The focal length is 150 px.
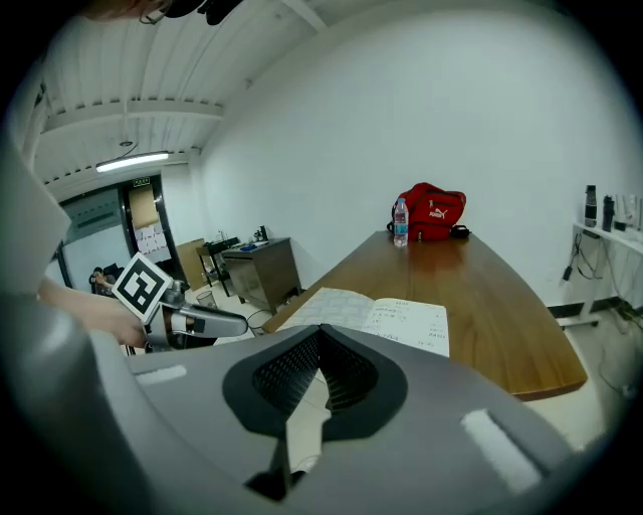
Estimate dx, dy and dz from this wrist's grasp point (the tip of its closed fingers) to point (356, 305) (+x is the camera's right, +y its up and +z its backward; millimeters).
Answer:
(80, -60, -210)

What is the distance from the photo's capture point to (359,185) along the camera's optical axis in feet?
3.283

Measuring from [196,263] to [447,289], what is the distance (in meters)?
3.597

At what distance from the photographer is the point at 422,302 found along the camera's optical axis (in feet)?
0.920

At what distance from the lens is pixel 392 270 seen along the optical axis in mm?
455

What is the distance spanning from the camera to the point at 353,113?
822 mm

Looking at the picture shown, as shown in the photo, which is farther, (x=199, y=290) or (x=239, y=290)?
(x=199, y=290)

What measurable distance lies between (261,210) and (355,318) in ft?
5.453

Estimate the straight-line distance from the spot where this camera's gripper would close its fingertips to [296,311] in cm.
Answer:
25.6

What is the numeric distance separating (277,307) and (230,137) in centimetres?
224.1

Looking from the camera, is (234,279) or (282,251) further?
(234,279)

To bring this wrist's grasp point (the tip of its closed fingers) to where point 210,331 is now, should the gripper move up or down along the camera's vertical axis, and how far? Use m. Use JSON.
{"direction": "down", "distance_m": 0.047}

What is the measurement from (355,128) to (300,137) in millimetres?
483

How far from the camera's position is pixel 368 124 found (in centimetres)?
80.9

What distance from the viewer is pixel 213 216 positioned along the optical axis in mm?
2425

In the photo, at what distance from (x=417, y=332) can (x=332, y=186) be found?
111.0 centimetres

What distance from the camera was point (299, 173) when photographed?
4.000 ft

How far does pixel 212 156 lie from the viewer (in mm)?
1926

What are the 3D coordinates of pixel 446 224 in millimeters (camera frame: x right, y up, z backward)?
(586, 134, -598)

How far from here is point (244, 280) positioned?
1472 millimetres

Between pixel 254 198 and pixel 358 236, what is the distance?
4.195ft

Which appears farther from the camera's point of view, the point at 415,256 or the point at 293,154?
the point at 293,154

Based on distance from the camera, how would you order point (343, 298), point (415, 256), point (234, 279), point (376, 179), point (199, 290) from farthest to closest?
point (199, 290)
point (234, 279)
point (376, 179)
point (415, 256)
point (343, 298)

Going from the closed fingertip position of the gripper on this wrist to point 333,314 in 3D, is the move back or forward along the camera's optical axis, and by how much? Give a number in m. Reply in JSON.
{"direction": "forward", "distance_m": 0.198}

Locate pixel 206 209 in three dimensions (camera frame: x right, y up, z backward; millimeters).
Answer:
(-2279, 853, -2502)

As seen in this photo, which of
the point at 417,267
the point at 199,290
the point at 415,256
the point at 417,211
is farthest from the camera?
the point at 199,290

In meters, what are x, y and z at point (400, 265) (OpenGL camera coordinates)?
(0.260, -0.040, -0.475)
